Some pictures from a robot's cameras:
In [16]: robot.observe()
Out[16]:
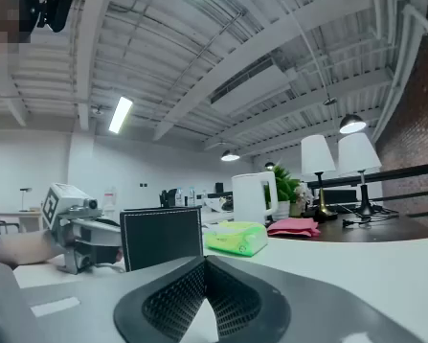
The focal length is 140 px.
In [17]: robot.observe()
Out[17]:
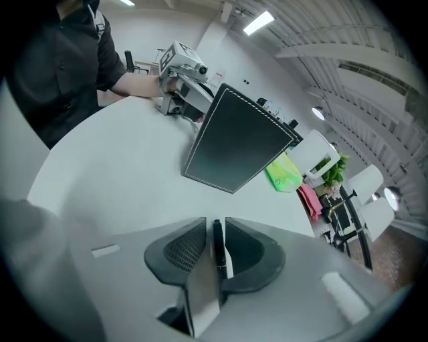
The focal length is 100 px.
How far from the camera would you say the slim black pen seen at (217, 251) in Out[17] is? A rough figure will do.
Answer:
~10 centimetres
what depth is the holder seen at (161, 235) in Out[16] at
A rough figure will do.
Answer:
~13 centimetres
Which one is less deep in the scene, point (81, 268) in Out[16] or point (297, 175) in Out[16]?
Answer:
Point (81, 268) in Out[16]
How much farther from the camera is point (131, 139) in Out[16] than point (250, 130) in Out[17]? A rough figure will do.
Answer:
354 centimetres
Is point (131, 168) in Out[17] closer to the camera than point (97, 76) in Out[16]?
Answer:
Yes
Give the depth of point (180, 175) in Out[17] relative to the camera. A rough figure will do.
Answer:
~14 centimetres
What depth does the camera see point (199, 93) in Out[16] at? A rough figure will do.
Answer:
~258 centimetres
